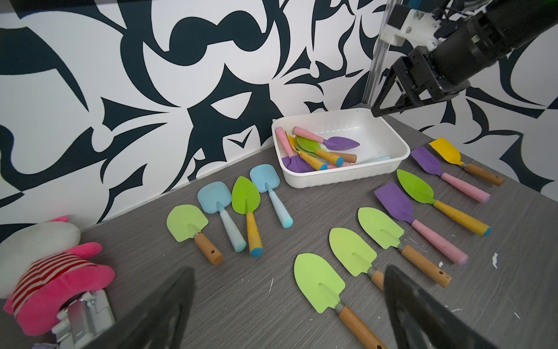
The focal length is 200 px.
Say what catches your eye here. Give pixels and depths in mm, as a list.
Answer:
- pink handle [309,134]: 624 mm

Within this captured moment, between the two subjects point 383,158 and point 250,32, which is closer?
point 250,32

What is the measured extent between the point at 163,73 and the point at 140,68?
0.126 ft

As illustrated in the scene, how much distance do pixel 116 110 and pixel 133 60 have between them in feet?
0.326

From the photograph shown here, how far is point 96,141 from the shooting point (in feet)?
1.294

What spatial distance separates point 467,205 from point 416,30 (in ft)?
1.382

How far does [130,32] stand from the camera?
1.119 ft

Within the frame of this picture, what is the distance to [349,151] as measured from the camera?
0.615m

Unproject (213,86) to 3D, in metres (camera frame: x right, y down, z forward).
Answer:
(-0.173, -0.186, 0.476)

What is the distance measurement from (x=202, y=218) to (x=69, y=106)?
305mm

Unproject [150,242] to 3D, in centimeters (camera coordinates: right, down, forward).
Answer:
(-29.0, 15.0, 42.0)

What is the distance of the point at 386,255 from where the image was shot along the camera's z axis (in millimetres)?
399

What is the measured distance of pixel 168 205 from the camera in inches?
19.06

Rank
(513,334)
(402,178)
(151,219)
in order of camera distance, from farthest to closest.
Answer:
(402,178) > (151,219) > (513,334)

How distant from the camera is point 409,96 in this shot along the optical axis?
273 mm

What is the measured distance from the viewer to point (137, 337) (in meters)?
0.062

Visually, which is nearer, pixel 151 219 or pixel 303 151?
pixel 151 219

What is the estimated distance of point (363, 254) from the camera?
398 mm
